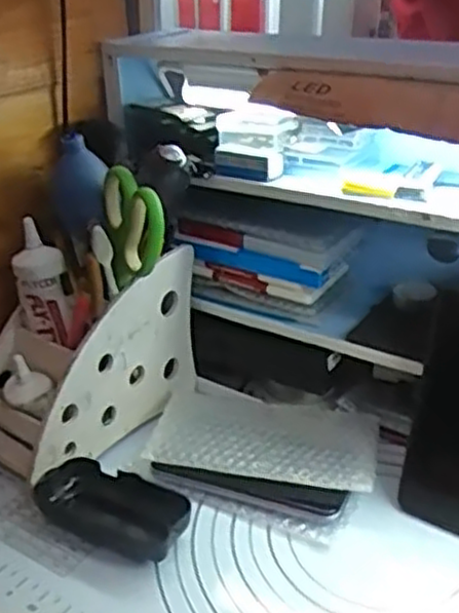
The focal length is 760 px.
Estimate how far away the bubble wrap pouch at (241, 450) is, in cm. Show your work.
Endpoints: (163, 413), (373, 490)
Real size ~ 17.3 cm
Apparent size = sqrt((373 - 163)**2 + (490 - 413)**2) = 224 px
Depth = focal length * real size / apparent size = 760 * 17.3 / 224 = 58.7 cm
